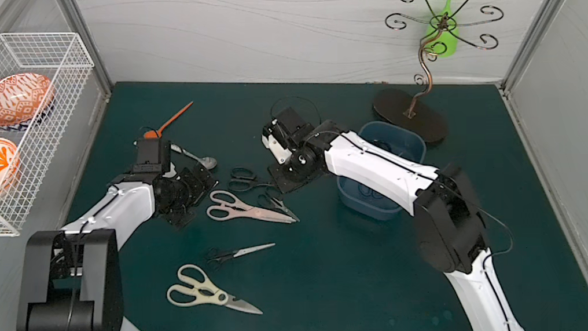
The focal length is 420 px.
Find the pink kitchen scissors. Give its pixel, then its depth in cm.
(224, 206), 98.4 cm
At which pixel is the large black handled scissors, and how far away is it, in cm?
(247, 180), 102.9 cm
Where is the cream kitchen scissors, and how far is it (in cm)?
(197, 287), 86.3 cm
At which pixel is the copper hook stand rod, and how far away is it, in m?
(443, 25), 0.916 m
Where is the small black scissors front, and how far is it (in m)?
(216, 258), 0.905 m
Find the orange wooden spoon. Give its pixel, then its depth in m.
(177, 115), 1.162 m
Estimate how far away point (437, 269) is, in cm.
60.7
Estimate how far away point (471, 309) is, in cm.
64.1
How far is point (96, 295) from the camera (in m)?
0.454
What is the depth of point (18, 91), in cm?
74.1
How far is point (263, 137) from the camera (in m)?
0.919
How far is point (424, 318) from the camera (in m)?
0.829
